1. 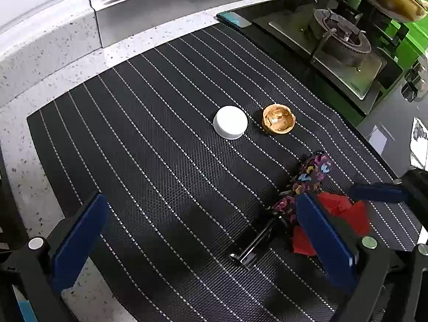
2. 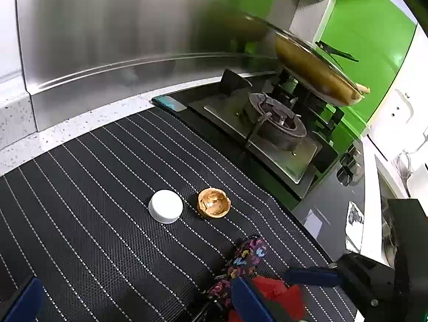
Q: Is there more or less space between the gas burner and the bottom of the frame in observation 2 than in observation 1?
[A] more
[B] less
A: [B]
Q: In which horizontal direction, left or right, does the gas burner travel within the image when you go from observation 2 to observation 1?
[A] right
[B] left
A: [A]
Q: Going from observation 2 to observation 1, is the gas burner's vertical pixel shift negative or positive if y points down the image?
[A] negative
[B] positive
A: [A]
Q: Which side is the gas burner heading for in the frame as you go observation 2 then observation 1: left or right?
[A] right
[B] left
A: [A]
